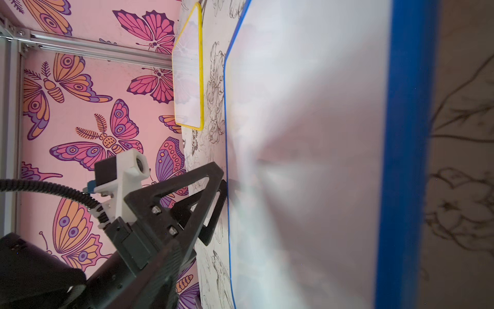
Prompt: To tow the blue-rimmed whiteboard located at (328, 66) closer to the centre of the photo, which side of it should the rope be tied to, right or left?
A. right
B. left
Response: B

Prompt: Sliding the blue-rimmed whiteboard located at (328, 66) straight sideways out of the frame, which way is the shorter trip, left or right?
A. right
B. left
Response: A

